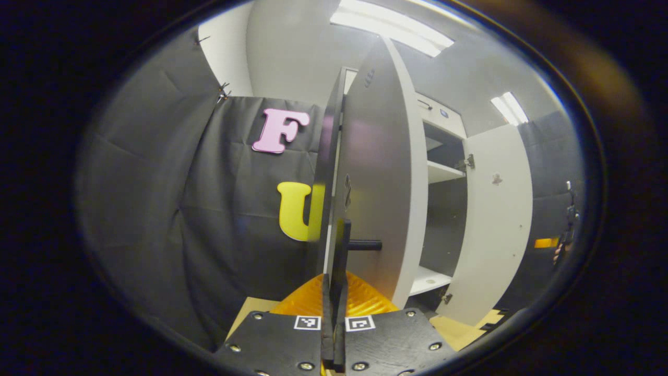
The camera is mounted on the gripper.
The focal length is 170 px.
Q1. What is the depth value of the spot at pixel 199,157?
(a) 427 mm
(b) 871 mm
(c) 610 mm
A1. (c)

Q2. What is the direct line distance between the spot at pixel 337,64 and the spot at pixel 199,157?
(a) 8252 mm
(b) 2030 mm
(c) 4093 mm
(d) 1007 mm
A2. (d)

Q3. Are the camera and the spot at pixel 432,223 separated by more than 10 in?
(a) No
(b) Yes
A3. (b)

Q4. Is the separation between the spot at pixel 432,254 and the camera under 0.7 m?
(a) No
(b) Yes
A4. (b)

